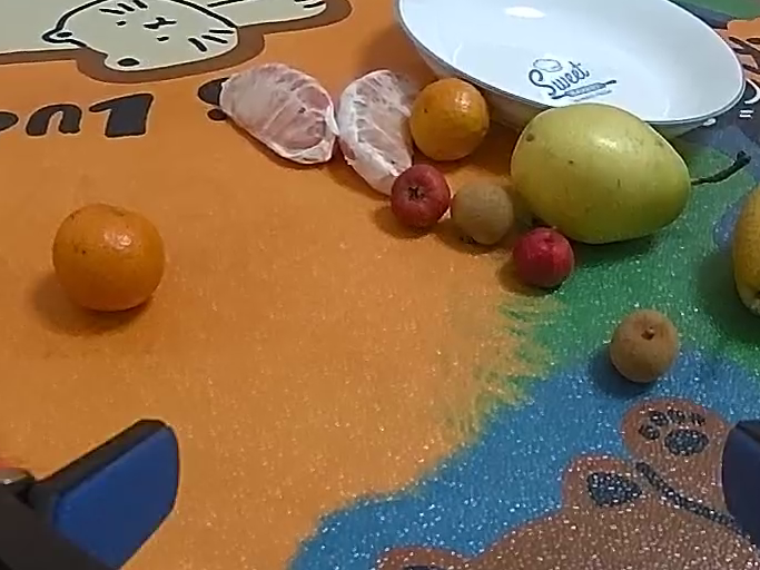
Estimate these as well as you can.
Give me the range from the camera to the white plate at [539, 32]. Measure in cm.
52.2 centimetres

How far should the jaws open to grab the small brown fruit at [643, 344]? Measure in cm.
2.7 centimetres

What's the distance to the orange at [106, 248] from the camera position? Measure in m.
0.279 metres

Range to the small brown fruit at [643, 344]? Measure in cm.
30.0 centimetres

